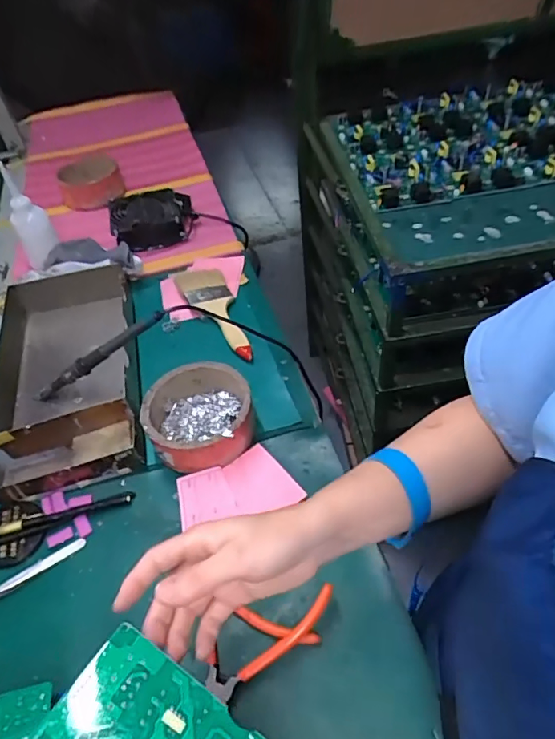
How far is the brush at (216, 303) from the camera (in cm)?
70.6
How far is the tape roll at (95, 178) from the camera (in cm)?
98.8
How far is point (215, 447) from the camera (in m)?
0.54
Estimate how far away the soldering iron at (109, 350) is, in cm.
59.7
